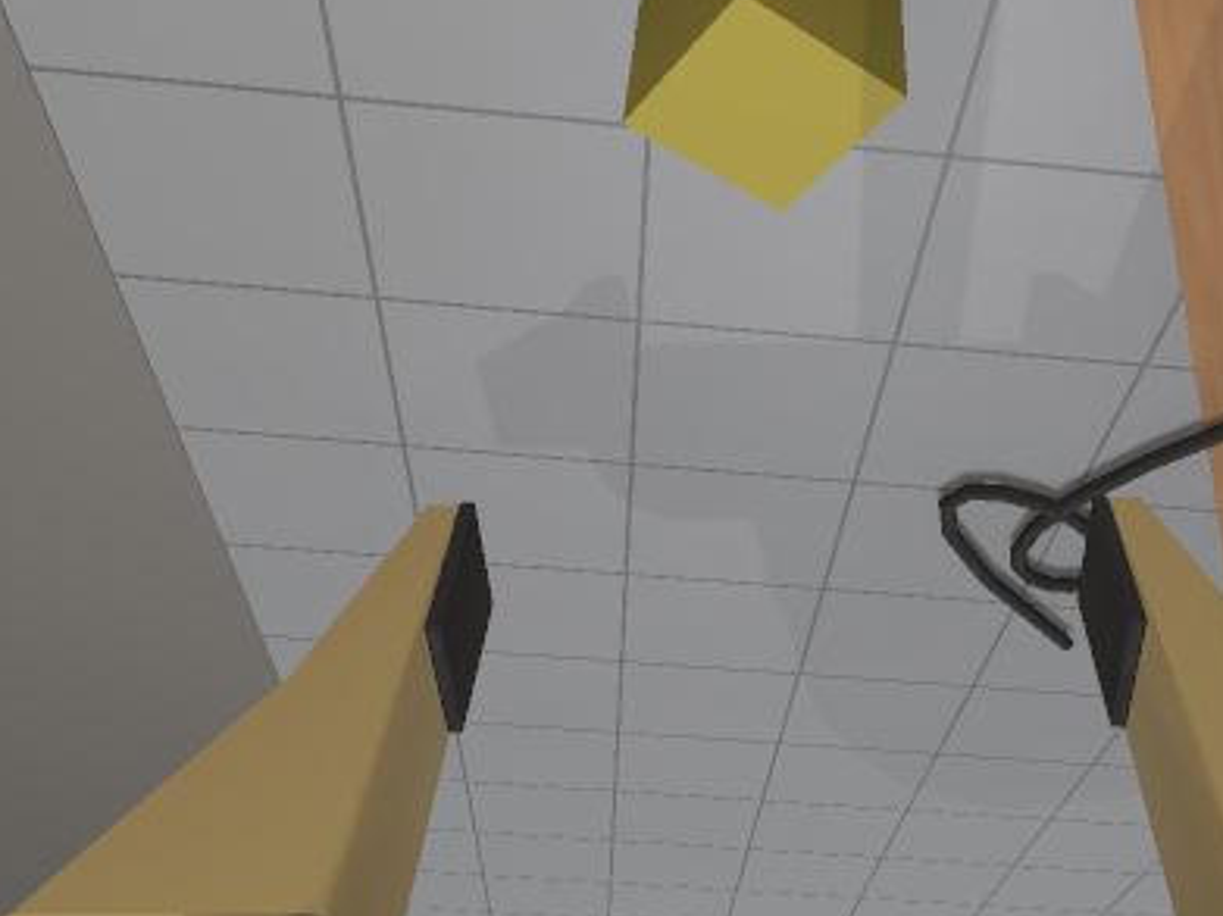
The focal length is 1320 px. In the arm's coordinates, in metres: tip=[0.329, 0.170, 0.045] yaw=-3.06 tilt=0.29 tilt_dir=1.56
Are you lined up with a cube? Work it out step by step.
Cube: at (767, 45)
Going straight down, the gripper lands at: (792, 103)
Gap right in the picture ≈ -0.003 m
Gap up in the picture ≈ 0.010 m
Picture right, in the arm's axes = (cos(yaw), sin(yaw)) = (cos(-3.06), sin(-3.06)) = (-0.997, -0.082)
Picture up, in the arm's axes = (-sin(yaw), cos(yaw)) = (0.082, -0.997)
Move = gap right · picture right + gap up · picture up = -0.003 · (-0.997, -0.082) + 0.010 · (0.082, -0.997) = (0.004, -0.010) m
Target = tip + move = (0.329, 0.170) + (0.004, -0.010) = (0.333, 0.160) m
Distance to move = √(0.004² + (-0.010)²) = 0.011 m
Lined up (within 0.02 m)? 0.011 < 0.02, so yes
